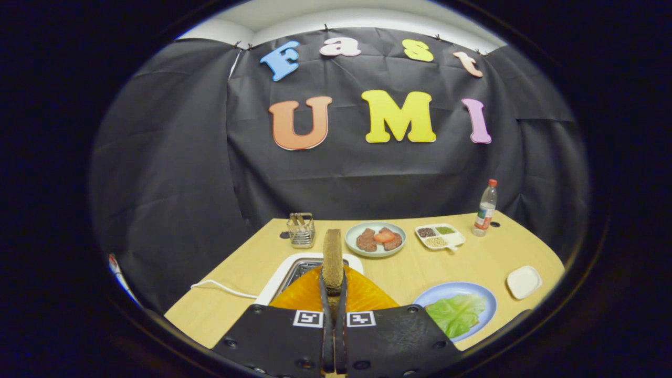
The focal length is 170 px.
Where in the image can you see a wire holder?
[301,230]

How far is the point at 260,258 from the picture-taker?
43.0cm

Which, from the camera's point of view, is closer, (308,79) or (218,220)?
(218,220)

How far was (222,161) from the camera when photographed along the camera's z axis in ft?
2.145

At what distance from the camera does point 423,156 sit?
0.739 m

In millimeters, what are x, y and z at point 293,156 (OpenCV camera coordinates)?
(-228, -200, 770)

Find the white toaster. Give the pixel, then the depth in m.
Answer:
(283, 273), 0.174 m

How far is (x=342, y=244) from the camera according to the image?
1.735 feet

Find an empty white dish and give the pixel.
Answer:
[524, 281]

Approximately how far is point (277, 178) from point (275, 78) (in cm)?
65.4

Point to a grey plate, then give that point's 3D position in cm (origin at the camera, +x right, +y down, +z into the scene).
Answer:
(350, 239), at (3.3, 17.5, 53.9)

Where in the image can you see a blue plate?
(489, 303)

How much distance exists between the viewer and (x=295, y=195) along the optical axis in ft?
2.656

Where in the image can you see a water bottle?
(485, 207)

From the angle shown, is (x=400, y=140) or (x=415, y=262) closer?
(x=415, y=262)

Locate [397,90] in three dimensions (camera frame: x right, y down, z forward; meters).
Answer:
(0.284, -0.587, 0.659)

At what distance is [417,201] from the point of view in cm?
79.1

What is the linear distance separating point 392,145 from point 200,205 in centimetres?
92.6

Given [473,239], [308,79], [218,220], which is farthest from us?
[308,79]

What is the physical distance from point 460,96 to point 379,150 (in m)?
0.640

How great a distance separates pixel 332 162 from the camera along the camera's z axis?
77.8cm

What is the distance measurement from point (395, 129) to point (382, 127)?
65 millimetres

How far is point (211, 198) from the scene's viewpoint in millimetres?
590
